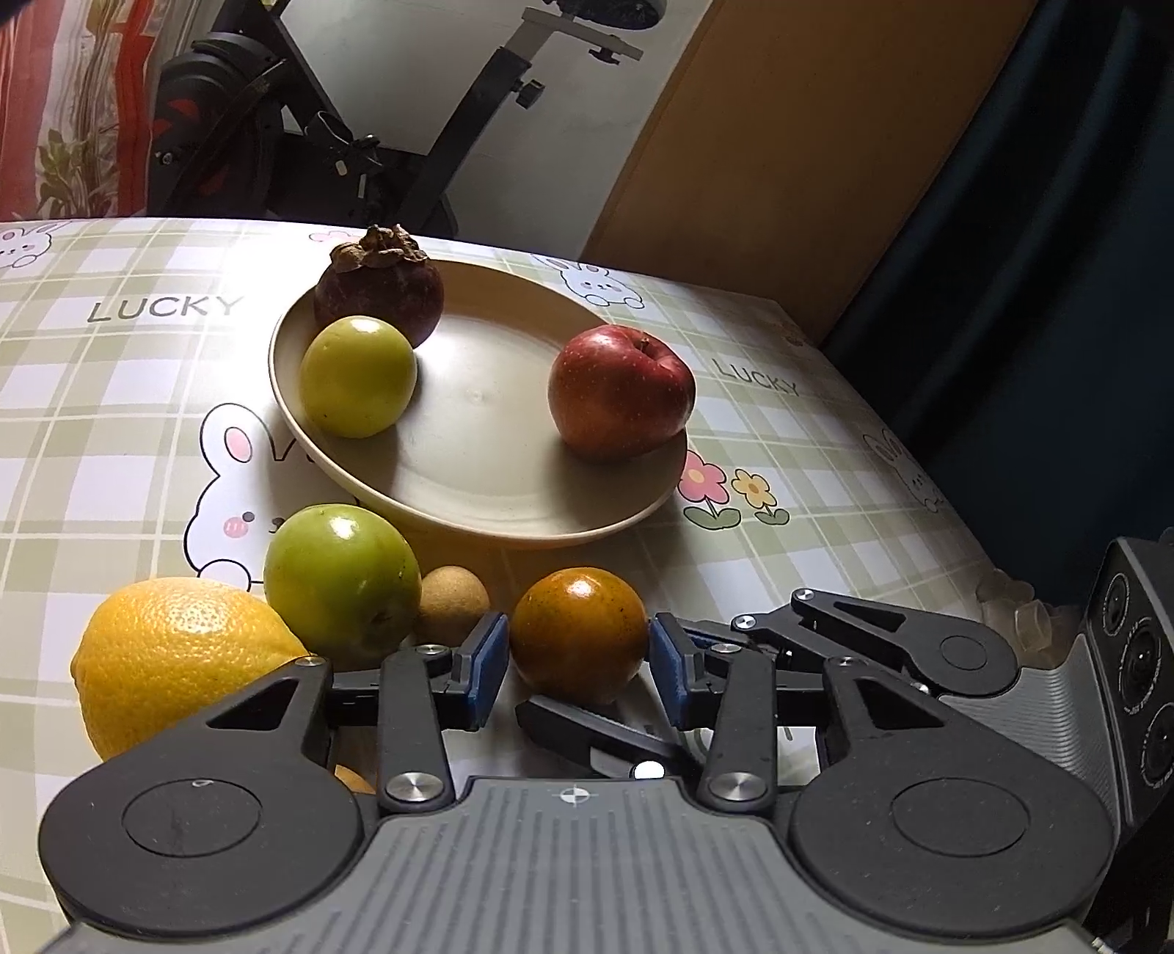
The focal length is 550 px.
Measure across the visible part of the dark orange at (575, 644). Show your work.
True size ≈ 4.0 cm
Endpoints: (559, 700), (597, 569)
Apparent size = sqrt((597 - 559)^2 + (700 - 569)^2) = 136 px
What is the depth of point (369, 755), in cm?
13.7
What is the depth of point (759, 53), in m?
0.404
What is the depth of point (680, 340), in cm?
39.9
